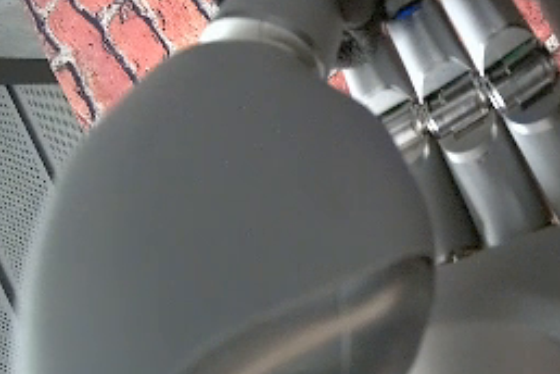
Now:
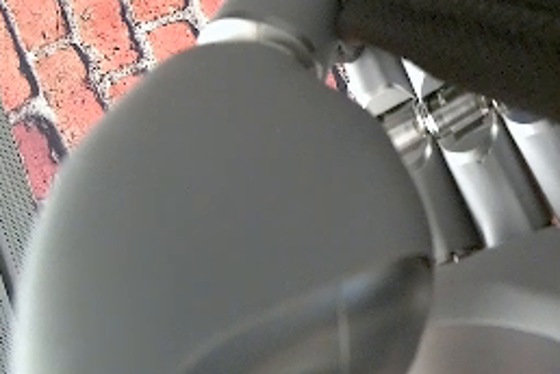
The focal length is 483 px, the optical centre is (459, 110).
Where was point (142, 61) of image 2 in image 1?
hidden
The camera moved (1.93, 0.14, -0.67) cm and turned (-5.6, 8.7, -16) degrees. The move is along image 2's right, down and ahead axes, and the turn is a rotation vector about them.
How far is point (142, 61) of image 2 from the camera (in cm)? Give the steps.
Same point in image 1: hidden, so can't triangulate
Estimated depth ≈ 54.3 cm
